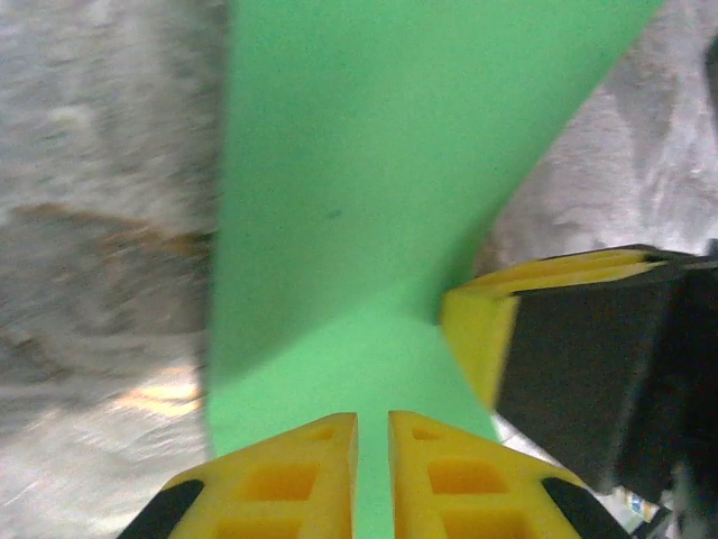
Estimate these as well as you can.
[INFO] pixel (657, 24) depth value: 19 centimetres
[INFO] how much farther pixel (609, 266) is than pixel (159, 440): 3 centimetres
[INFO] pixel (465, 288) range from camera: 15 centimetres
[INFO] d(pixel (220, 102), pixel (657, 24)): 20 centimetres
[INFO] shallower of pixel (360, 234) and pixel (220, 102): pixel (220, 102)
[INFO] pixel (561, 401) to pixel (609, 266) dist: 5 centimetres
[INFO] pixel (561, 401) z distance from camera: 11 centimetres
